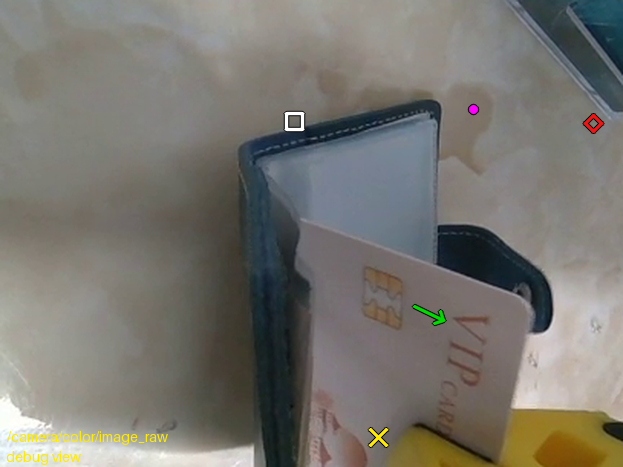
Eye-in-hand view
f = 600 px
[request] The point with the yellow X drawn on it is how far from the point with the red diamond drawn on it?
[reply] Approximately 0.181 m
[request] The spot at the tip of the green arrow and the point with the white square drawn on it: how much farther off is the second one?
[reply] Approximately 0.057 m
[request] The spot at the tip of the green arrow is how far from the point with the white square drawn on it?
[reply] Approximately 0.077 m
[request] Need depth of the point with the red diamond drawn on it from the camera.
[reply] Approximately 0.252 m
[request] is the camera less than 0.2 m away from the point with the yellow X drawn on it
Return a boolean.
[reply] True
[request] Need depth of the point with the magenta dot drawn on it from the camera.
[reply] Approximately 0.204 m
